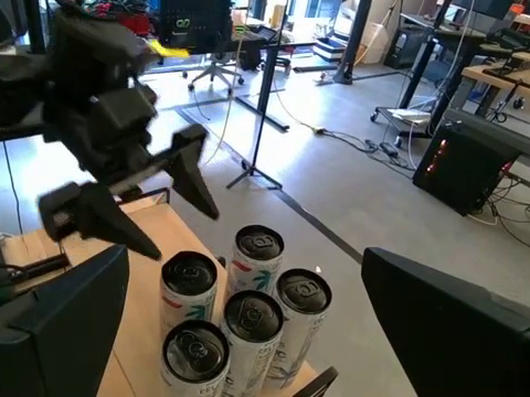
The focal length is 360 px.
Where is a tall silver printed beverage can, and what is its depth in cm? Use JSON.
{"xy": [252, 320], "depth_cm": 31.3}
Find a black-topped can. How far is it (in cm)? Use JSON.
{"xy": [195, 347], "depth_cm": 28.6}
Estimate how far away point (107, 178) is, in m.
0.325
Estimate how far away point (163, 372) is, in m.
0.276
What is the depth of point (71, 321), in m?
0.070
